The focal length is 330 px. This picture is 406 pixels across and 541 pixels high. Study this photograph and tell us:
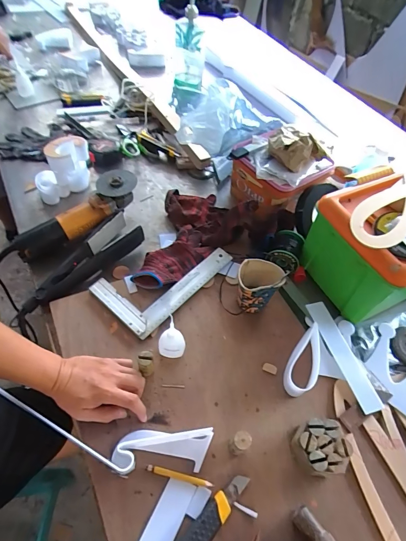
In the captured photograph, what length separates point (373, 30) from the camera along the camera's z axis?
5.782 ft

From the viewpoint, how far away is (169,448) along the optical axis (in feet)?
1.60

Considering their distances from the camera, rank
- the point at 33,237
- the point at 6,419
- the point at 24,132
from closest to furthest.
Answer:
the point at 6,419
the point at 33,237
the point at 24,132

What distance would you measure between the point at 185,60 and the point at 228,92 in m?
0.41

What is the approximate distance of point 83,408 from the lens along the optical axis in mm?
470

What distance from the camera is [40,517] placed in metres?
1.01

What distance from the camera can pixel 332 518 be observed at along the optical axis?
45.3 centimetres

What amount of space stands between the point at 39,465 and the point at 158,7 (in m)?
1.68

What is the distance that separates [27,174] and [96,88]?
41.6 centimetres

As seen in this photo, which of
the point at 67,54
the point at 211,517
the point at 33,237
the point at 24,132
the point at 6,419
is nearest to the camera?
the point at 211,517

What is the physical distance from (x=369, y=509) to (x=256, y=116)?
2.470ft

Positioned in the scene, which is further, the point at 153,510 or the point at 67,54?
the point at 67,54

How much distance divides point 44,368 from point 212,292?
320 mm

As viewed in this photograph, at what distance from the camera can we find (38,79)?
99.9 centimetres

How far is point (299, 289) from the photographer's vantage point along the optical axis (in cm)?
67.2

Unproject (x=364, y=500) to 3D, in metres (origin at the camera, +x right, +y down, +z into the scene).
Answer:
(0.233, 0.332, 0.471)

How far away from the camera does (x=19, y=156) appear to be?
844 mm

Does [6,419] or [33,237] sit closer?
[6,419]

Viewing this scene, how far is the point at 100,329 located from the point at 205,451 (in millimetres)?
267

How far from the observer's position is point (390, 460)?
49.7cm

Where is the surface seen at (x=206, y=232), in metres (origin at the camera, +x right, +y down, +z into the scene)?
(0.009, -0.087, 0.747)

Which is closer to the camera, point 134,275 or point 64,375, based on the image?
point 64,375

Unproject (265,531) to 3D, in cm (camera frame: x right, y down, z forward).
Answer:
(8.3, 34.8, 43.6)
